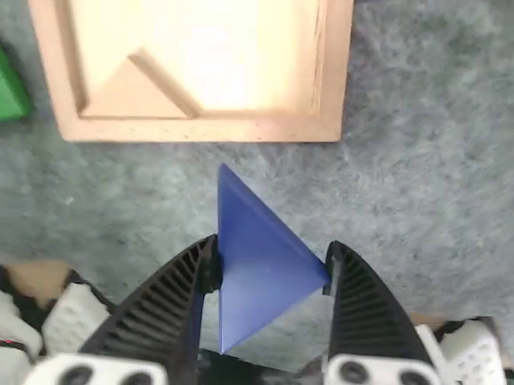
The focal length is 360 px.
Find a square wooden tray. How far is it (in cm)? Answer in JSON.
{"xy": [201, 128], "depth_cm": 16.1}
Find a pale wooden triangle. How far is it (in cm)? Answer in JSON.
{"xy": [132, 92], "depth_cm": 15.5}
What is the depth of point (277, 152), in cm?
17.4
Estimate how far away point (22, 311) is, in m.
0.210
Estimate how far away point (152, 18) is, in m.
0.146
